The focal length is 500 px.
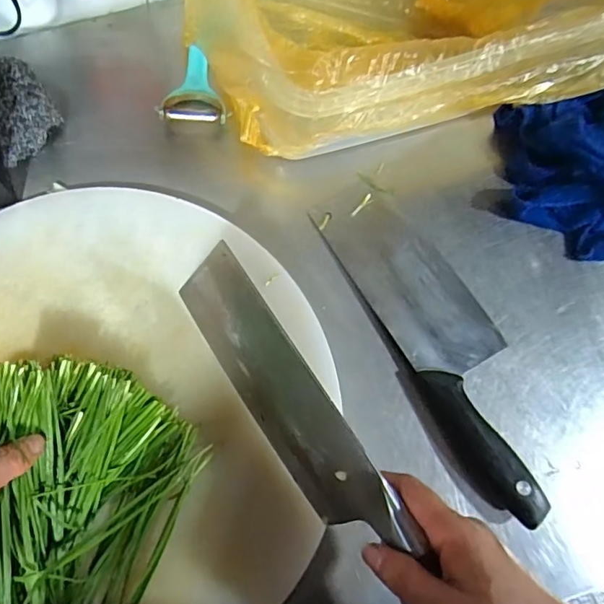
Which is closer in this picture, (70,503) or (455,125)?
(70,503)

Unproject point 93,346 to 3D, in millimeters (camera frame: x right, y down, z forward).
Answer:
(-164, 35, 367)

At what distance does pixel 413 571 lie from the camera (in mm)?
296

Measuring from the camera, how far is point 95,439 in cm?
32.5

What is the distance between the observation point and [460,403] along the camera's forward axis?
0.417m

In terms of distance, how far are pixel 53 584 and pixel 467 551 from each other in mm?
255

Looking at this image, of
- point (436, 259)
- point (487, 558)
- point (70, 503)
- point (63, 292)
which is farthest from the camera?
point (436, 259)

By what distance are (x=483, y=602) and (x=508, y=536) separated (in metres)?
0.162

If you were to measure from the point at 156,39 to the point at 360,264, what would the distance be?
0.329 metres

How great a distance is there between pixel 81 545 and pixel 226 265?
221 millimetres

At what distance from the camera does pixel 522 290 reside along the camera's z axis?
46.6 centimetres

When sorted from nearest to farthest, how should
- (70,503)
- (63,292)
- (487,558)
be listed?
(487,558)
(70,503)
(63,292)

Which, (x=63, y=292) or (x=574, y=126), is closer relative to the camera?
(x=63, y=292)

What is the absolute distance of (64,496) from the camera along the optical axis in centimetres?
31.6

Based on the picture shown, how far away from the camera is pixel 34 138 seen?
381mm

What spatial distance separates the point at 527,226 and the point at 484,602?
31.1 cm

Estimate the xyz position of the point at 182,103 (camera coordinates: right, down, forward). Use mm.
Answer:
(-112, -183, 446)

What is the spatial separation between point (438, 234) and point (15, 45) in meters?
0.438

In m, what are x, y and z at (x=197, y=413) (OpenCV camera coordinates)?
(-0.081, 0.085, 0.371)

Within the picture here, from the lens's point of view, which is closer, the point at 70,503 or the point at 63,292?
the point at 70,503

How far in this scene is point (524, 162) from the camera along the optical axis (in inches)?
18.95

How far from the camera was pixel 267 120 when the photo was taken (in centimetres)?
41.7

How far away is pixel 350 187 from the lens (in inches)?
18.15
